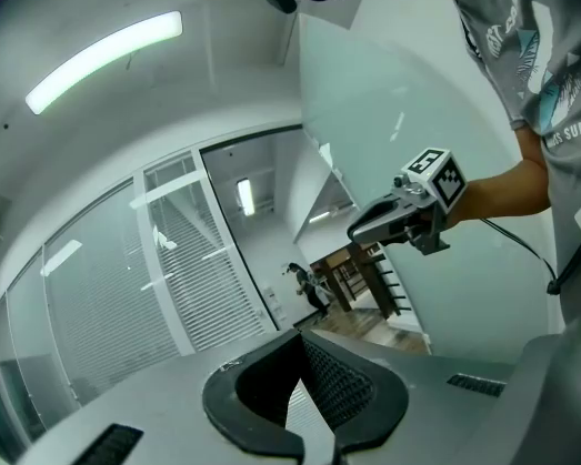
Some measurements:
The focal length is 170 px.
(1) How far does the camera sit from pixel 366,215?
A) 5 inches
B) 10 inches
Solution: B) 10 inches
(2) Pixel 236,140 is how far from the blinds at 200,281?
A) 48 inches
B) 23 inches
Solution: A) 48 inches
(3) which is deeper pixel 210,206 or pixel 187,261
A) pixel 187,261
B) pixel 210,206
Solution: B) pixel 210,206
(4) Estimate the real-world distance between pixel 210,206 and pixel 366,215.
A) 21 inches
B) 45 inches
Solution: B) 45 inches
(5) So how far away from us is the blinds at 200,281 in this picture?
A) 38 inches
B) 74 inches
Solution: A) 38 inches
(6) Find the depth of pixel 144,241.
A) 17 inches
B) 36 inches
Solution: B) 36 inches
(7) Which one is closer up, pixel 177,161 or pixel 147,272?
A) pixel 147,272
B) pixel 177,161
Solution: A) pixel 147,272
